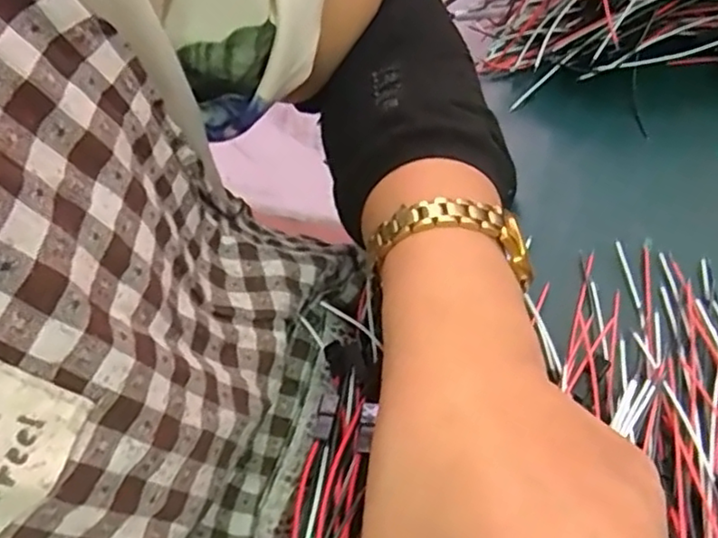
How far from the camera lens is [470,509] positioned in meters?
0.157

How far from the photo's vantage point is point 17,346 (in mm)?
162

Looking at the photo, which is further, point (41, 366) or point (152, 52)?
point (152, 52)

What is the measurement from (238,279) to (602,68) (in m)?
0.210

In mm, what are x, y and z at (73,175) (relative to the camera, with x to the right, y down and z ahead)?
(-69, -24, 178)

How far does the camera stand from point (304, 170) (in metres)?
1.116

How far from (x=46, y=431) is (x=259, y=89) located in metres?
0.136

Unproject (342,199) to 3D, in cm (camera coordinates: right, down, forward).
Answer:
(-0.5, -3.1, 28.8)

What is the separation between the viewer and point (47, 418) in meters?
0.169

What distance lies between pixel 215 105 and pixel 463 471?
0.176 metres

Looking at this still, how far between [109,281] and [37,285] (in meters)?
0.022

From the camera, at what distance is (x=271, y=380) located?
261mm

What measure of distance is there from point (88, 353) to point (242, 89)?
120 millimetres

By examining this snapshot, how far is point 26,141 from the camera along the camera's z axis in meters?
0.169

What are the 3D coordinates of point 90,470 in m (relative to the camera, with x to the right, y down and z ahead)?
(-0.065, 0.051, 0.181)

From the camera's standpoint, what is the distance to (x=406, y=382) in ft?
0.623

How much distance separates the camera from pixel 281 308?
27.4 cm

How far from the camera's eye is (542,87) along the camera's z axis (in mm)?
336

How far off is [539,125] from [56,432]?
0.851 feet
